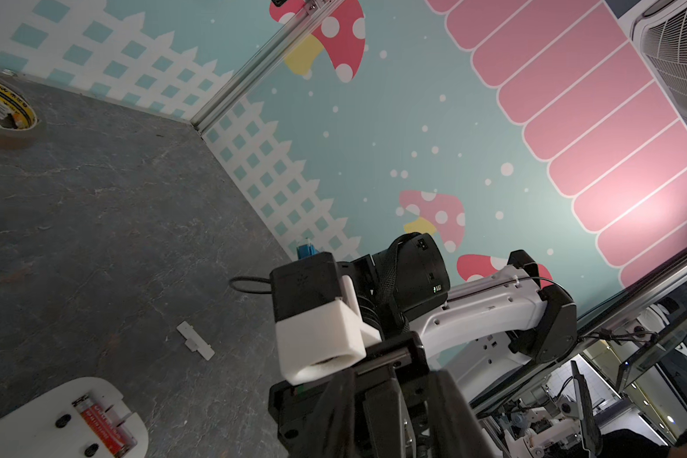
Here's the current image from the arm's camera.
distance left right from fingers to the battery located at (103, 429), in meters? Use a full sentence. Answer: The left-right offset of the battery located at (103, 429) with respect to the end effector is 0.229 m left.
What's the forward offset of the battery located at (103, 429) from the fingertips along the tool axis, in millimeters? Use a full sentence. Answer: The gripper's remaining advance to be level with the battery located at (103, 429) is 80 mm.
